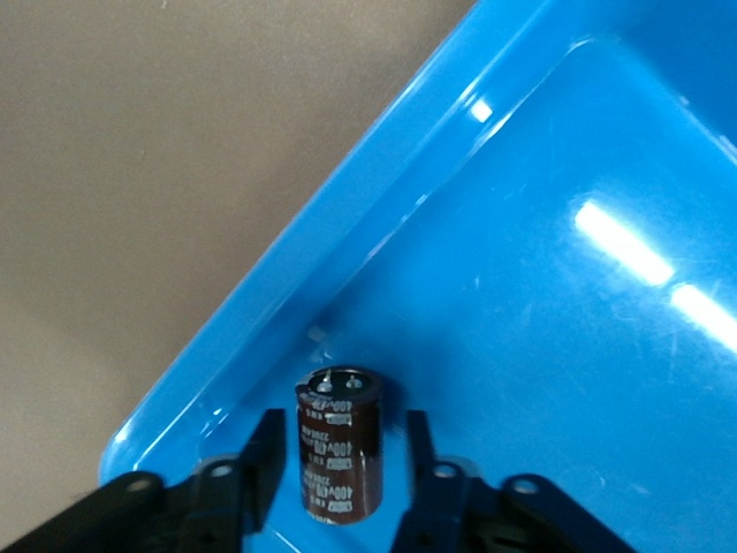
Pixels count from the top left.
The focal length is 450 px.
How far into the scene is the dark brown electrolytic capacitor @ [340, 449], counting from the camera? 12.7 centimeters
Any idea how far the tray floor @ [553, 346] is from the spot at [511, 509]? 6.1 centimeters
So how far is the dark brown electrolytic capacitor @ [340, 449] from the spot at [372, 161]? 8.0 centimeters
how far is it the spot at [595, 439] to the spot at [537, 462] 2.2 centimeters
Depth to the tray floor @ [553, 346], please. 14.8 centimeters
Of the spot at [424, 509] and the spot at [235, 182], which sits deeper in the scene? the spot at [235, 182]
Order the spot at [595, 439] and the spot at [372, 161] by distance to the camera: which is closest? the spot at [372, 161]
